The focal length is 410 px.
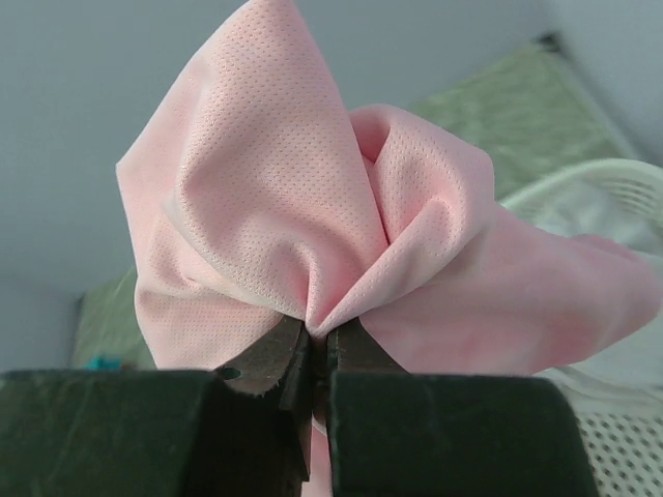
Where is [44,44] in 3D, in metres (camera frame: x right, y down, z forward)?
(-0.380, -0.261, 0.518)

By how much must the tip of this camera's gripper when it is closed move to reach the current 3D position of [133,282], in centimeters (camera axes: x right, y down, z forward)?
(-46.2, 6.2, 76.6)

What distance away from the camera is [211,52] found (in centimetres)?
10.9

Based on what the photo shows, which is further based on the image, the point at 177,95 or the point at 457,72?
the point at 457,72

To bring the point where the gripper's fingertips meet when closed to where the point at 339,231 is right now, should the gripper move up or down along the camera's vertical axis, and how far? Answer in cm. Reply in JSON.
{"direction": "up", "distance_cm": 2.3}

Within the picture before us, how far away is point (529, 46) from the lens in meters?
0.62

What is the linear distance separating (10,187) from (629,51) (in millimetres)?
941

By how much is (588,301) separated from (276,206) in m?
0.12

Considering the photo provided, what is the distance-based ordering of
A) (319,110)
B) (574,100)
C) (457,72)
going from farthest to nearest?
(457,72) → (574,100) → (319,110)

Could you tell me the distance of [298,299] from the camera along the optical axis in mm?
113

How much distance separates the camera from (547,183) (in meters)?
0.44

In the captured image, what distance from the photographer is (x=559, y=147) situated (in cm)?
53.4

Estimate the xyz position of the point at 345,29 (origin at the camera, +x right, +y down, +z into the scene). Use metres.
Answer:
(0.008, -0.306, 0.571)

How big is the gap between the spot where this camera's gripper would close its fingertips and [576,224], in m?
0.39

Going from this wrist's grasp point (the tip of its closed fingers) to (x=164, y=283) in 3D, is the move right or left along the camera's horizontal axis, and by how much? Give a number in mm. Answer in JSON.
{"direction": "left", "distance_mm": 53}

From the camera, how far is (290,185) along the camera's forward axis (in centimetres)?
11.3

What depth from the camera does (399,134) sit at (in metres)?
0.12

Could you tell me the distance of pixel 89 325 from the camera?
940 mm

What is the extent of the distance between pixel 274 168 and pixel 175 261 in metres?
0.05

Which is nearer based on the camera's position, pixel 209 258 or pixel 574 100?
pixel 209 258

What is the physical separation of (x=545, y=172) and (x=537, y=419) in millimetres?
571

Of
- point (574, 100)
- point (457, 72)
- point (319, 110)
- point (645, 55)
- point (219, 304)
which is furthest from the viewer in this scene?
point (457, 72)

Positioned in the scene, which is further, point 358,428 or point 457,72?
point 457,72

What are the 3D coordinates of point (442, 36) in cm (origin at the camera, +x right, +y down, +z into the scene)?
(15.4, -31.4, 60.5)

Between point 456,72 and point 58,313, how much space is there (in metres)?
1.04

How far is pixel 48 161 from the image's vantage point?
0.67 m

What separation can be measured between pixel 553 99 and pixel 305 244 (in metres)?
0.59
